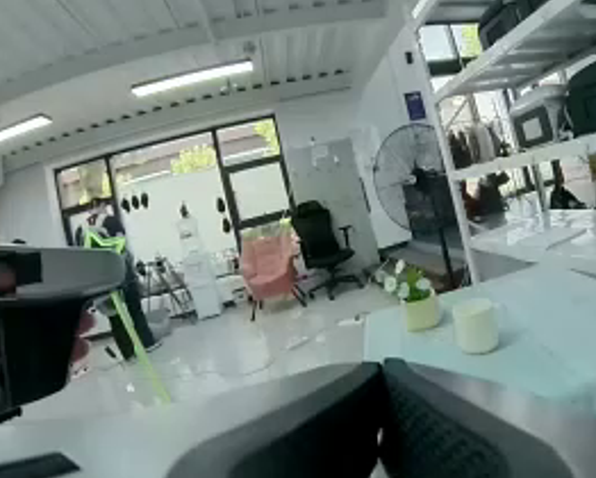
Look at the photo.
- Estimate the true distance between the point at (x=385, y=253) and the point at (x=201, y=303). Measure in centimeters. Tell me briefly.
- The segment joining the point at (x=385, y=253) and the point at (x=201, y=303) has a length of 259.6cm.
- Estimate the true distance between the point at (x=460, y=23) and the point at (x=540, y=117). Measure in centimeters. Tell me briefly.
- The segment joining the point at (x=460, y=23) and the point at (x=540, y=117) has a length of 94.3cm.
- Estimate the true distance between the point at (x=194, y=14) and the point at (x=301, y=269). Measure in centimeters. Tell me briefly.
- The segment joining the point at (x=194, y=14) and the point at (x=301, y=269) has a length of 314.7cm.
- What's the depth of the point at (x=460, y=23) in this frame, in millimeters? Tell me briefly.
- The range from the camera to the point at (x=460, y=23) is 1572mm.
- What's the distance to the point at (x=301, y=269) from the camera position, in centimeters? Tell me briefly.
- The camera is separated from the point at (x=301, y=269) by 453.9cm.
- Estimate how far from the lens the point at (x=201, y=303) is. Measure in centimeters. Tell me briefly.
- The point at (x=201, y=303) appears at a camera distance of 475.9cm.
